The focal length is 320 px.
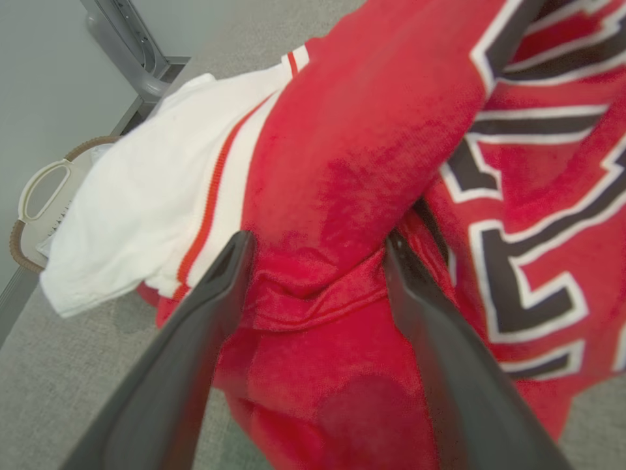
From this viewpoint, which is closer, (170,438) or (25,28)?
(170,438)

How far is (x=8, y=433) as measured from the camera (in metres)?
0.133

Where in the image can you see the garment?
(360,130)

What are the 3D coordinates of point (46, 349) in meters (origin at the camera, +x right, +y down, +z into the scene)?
(-0.126, 0.054, 0.146)

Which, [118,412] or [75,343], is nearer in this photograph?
[118,412]

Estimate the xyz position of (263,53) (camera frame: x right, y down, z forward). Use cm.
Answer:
(-3.5, -12.9, 22.0)

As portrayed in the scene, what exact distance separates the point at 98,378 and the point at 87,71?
562 mm

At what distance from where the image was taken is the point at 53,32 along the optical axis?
0.439 m

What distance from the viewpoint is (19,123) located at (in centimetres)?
42.3

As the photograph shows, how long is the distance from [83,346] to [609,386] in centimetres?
19.9

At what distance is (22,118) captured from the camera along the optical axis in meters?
0.426

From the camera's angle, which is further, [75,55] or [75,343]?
[75,55]

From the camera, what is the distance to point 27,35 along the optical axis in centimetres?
40.9

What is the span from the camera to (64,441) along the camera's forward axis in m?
0.125

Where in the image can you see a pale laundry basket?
(37,196)

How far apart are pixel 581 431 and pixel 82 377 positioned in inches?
7.23

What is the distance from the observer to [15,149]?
1.398 ft

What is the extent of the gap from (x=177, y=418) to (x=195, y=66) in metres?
0.252

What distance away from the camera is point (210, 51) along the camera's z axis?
244 millimetres
